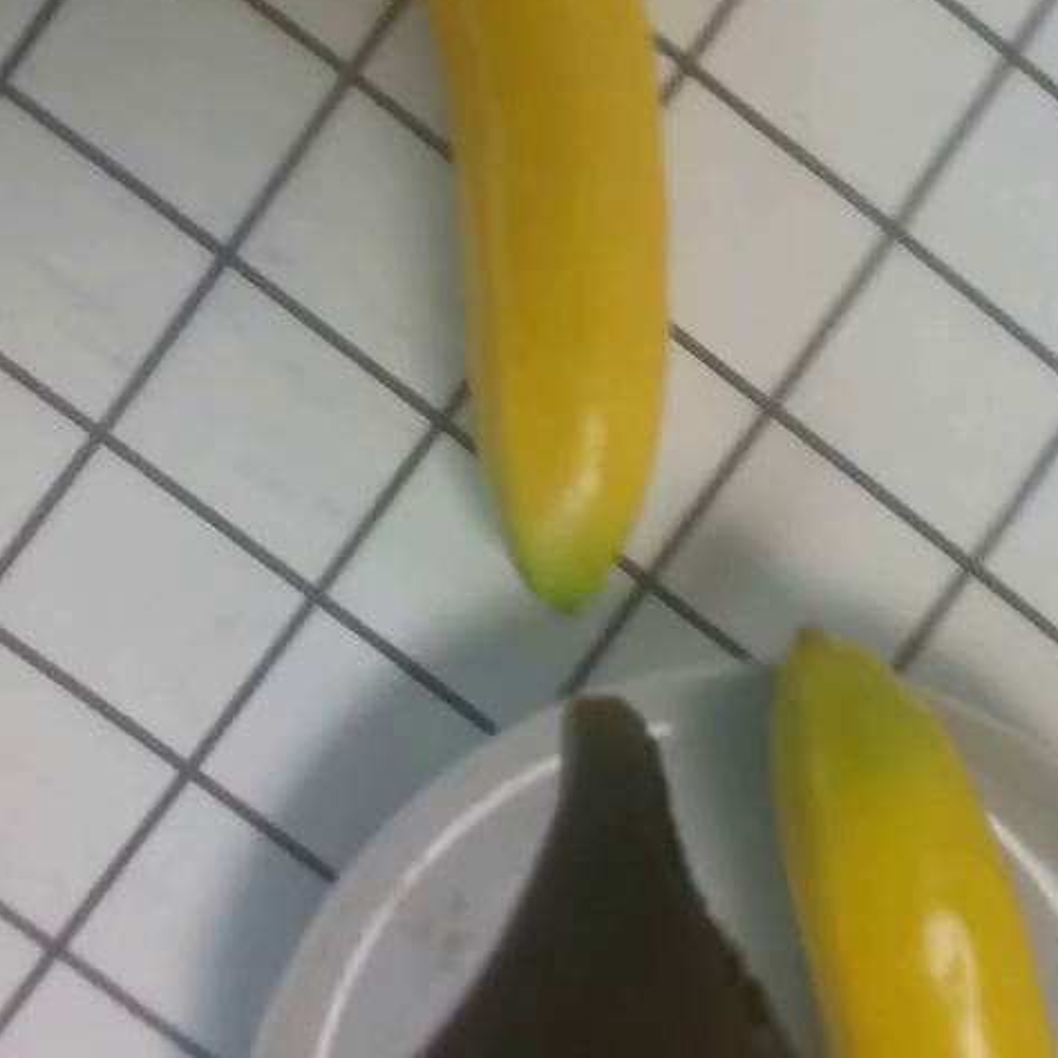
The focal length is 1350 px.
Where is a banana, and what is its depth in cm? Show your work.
Position in the image: (546, 61)
Opposite edges: (466, 301), (666, 279)
Size in the image = sqrt((666 - 466)**2 + (301 - 279)**2) = 201 px
Real size ~ 3.3 cm
Distance from the camera = focal length * real size / size in the image = 1350 * 3.3 / 201 = 22.2 cm
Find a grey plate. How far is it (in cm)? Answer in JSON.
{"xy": [397, 945], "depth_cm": 25.1}
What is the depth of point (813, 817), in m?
0.218
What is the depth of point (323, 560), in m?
0.251
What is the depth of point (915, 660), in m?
0.259
